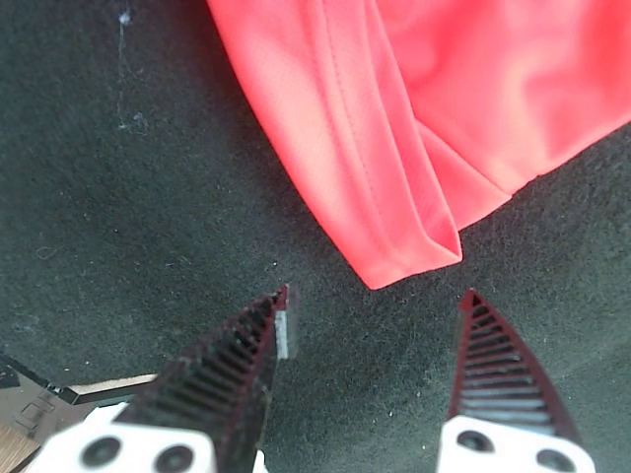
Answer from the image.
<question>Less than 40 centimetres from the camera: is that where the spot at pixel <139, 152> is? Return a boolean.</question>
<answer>True</answer>
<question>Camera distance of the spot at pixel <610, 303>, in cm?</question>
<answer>20 centimetres.</answer>
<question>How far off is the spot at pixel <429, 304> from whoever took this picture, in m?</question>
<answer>0.20 metres.</answer>
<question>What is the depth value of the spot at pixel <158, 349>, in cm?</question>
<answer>21 centimetres.</answer>
